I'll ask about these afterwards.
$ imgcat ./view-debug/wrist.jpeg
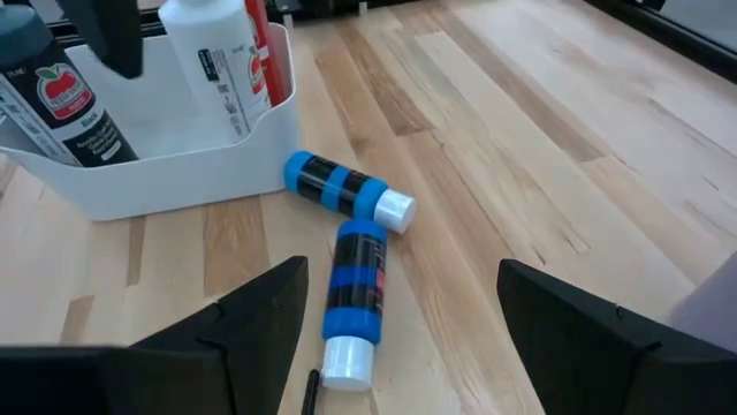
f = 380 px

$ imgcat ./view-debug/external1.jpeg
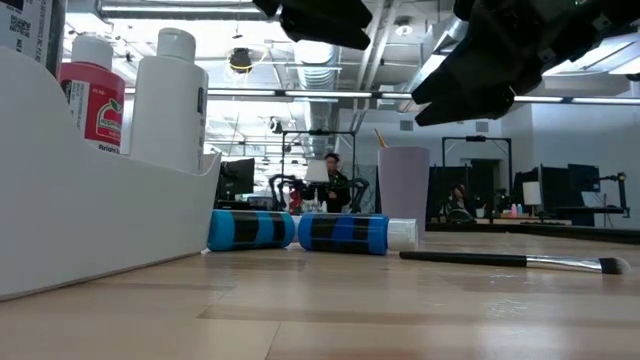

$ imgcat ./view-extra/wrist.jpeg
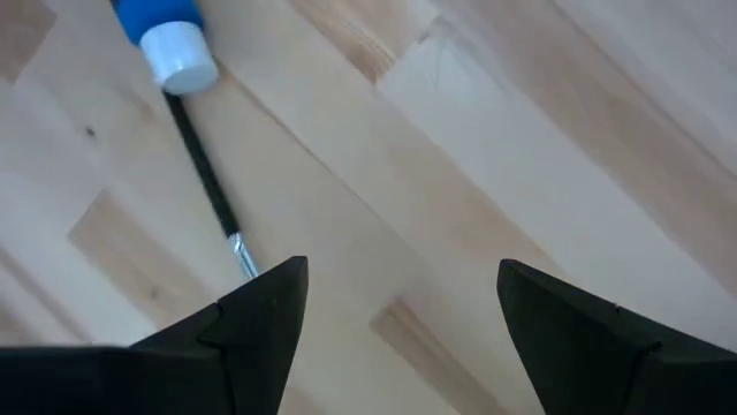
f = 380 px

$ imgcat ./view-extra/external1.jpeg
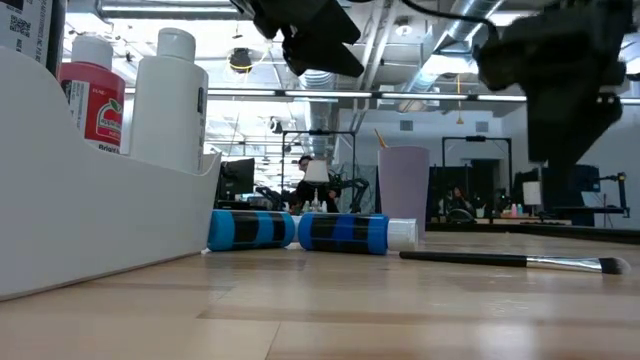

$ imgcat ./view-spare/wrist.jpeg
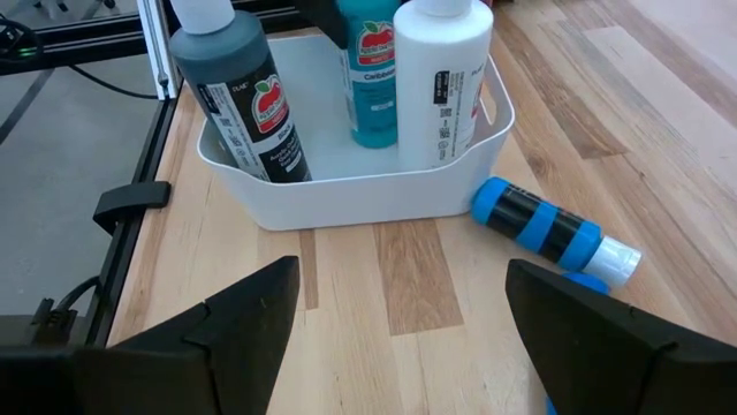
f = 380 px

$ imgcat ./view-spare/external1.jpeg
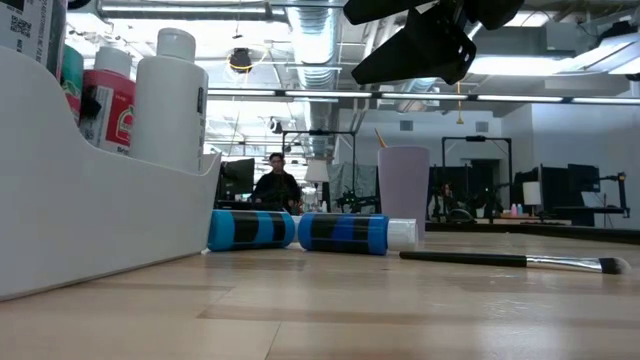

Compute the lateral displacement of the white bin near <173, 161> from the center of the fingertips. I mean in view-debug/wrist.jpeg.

14.7 cm to the left.

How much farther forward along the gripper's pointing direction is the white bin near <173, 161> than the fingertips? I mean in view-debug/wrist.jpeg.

About 15.8 cm.

